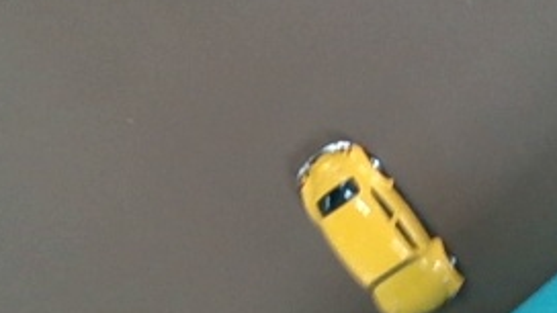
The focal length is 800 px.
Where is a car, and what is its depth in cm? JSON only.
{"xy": [377, 232], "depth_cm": 41.5}
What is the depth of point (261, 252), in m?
0.462
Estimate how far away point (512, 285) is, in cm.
44.0
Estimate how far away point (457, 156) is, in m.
0.429
